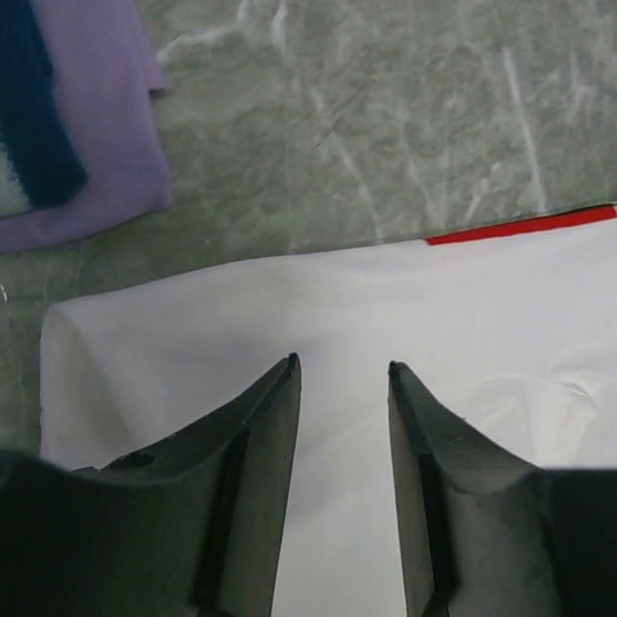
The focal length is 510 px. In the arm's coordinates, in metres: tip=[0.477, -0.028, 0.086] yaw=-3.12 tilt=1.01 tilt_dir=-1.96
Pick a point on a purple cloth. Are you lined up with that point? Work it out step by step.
Purple cloth: at (106, 70)
Where the gripper would land if it went straight down: (257, 354)
Error right in the picture ≈ -0.061 m
Error up in the picture ≈ 0.095 m
Picture right, in the arm's axes = (cos(yaw), sin(yaw)) = (cos(-3.12), sin(-3.12)) = (-1.000, -0.022)
Picture up, in the arm's axes = (-sin(yaw), cos(yaw)) = (0.022, -1.000)
Move = error right * picture right + error up * picture up = -0.061 * (-1.000, -0.022) + 0.095 * (0.022, -1.000) = (0.063, -0.094) m
Target = tip + move = (0.477, -0.028) + (0.063, -0.094) = (0.540, -0.122) m
Distance to move = sqrt(0.063^2 + (-0.094)^2) = 0.113 m
Lined up (within 0.02 m)? 0.113 >= 0.02, so no
